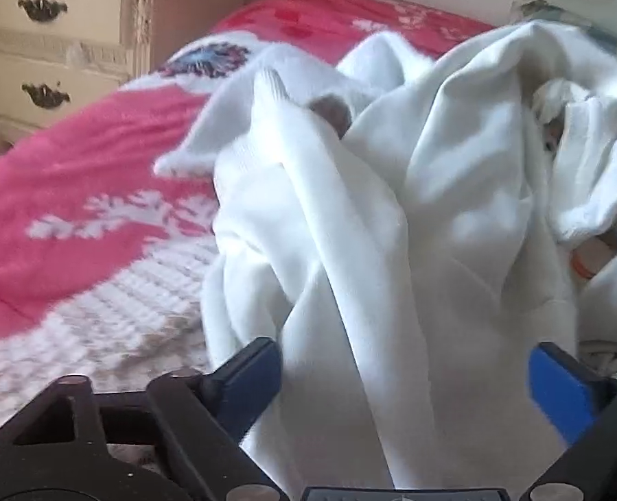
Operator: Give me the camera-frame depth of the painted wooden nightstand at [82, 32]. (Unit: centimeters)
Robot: The camera is 81.2 centimeters from the painted wooden nightstand at [82, 32].
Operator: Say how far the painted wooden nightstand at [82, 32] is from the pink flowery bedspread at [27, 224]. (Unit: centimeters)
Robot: About 66.2 centimeters.
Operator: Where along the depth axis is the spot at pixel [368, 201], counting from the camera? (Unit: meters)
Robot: Estimated at 0.196 meters.
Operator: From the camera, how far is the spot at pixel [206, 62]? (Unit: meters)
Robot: Estimated at 0.560 meters.
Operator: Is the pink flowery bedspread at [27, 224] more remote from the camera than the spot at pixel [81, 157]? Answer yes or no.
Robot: no
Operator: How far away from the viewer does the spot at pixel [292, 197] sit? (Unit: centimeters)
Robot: Approximately 20.5 centimeters.
